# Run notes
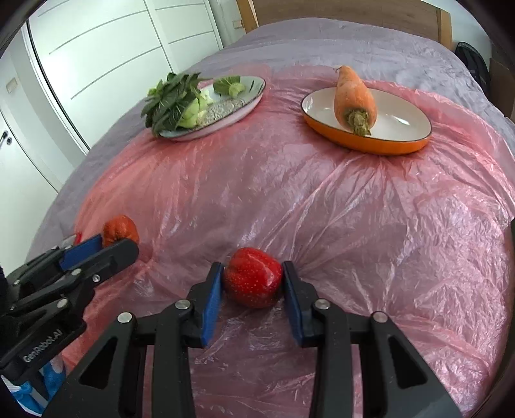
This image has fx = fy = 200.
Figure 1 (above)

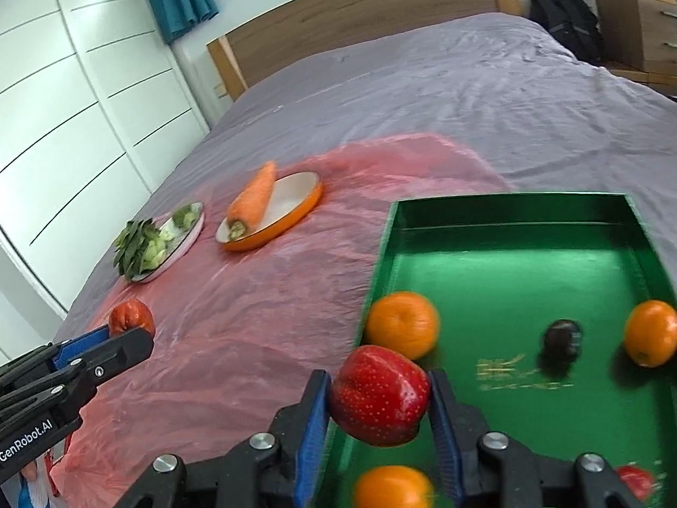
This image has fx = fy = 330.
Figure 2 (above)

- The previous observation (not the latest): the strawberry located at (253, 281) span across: 3.2 cm
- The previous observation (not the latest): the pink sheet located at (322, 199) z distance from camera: 13.6 cm
